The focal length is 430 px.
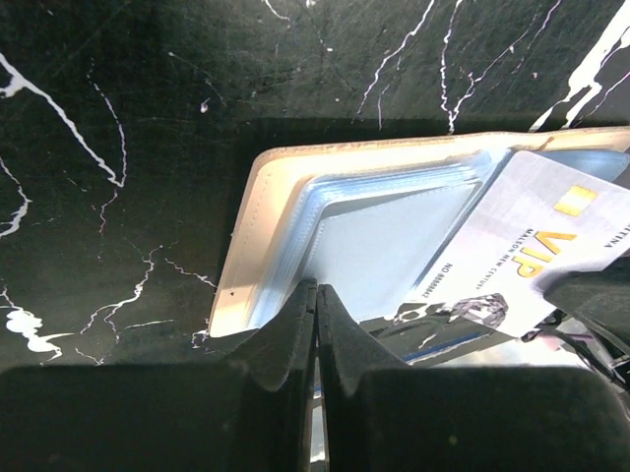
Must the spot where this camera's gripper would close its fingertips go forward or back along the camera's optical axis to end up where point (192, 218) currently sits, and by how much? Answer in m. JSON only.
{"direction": "back", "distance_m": 0.036}

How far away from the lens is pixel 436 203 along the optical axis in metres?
0.131

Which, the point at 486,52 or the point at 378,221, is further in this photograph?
the point at 378,221

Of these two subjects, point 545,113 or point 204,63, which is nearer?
point 204,63

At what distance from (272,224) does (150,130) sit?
0.040 meters

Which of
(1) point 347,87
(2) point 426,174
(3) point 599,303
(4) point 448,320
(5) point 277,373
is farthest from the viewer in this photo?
(4) point 448,320

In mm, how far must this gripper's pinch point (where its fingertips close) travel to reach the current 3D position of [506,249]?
73

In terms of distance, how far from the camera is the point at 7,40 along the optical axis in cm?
6.5

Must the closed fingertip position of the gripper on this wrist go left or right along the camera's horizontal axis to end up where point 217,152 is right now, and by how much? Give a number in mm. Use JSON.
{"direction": "left", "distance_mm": 22}

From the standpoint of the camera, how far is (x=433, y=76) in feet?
0.341

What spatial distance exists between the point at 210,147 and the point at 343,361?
5.5cm

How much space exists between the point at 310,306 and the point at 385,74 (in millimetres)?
64

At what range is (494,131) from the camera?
133 millimetres

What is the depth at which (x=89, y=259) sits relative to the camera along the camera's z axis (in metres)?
0.111

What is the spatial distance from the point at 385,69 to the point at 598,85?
8.3 centimetres

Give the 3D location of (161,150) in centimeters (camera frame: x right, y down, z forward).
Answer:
(-3.3, -1.8, 9.2)

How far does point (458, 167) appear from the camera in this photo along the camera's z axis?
12.7cm

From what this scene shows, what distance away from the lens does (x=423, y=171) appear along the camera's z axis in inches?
4.74

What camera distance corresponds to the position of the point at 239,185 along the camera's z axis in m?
0.110

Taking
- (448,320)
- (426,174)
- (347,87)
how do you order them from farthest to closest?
(448,320) → (426,174) → (347,87)

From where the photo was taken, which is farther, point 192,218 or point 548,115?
point 548,115

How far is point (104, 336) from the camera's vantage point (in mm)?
146

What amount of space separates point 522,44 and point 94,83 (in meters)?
0.099

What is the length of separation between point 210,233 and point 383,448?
98 millimetres

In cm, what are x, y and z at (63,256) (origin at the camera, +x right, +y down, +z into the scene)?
(-6.3, 0.5, 10.7)

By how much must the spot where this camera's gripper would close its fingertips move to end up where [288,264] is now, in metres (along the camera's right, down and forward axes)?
(-0.008, -0.011, -0.019)

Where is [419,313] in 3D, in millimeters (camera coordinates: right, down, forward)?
(65, 48, 262)
